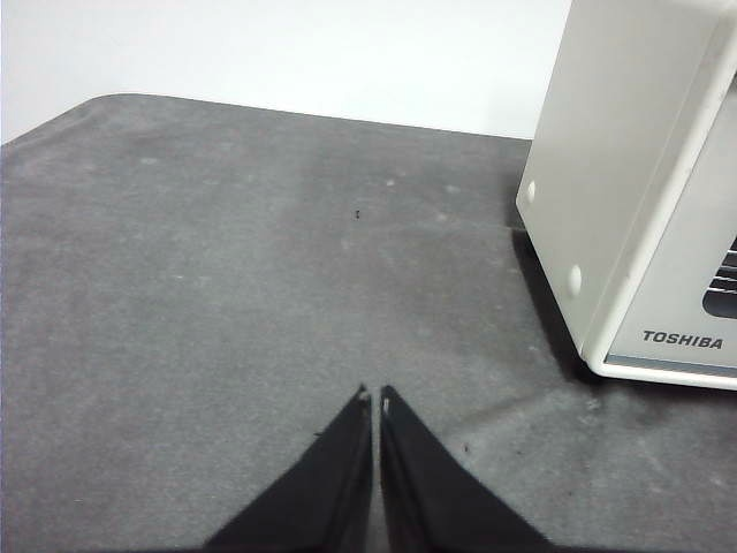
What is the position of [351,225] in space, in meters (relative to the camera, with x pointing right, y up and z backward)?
(-0.021, 0.044, -0.437)

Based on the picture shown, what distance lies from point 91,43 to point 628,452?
0.705m

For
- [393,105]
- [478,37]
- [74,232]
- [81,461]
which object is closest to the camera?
[81,461]

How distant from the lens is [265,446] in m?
0.245

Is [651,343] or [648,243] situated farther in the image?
[651,343]

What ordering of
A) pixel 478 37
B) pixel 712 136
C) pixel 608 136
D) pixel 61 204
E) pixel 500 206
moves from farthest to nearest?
pixel 478 37 > pixel 500 206 > pixel 61 204 > pixel 608 136 > pixel 712 136

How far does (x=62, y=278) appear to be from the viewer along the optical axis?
13.20 inches

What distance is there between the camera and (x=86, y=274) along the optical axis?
1.117 ft

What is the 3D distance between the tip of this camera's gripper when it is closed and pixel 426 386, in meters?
0.171

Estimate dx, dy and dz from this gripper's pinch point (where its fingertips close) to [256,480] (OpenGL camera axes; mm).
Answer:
(-54, -60, -107)

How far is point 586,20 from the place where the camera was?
0.321 metres

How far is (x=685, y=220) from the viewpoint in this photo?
22.6 centimetres

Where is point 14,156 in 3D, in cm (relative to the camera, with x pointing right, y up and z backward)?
(-33.1, 11.1, -47.9)

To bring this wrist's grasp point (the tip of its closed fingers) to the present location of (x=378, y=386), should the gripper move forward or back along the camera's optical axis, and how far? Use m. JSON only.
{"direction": "forward", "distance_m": 0.163}

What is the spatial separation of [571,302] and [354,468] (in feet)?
0.796

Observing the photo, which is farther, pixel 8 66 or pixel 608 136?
pixel 8 66

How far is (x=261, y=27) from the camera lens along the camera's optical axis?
620 millimetres

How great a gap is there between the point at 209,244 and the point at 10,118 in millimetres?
501

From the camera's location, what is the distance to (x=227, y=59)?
64.2 centimetres

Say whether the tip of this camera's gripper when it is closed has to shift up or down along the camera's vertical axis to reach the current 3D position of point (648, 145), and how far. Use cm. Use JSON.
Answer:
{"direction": "up", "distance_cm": 8.8}

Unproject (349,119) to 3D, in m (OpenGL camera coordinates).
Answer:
(-0.036, 0.204, -0.677)

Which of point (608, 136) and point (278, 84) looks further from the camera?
point (278, 84)

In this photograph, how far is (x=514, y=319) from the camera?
35.0cm

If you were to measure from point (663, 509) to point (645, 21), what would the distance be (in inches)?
8.93

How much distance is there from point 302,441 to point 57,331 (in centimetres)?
15.7

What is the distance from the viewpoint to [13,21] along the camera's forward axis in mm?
621

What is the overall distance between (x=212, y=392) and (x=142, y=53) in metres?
0.537
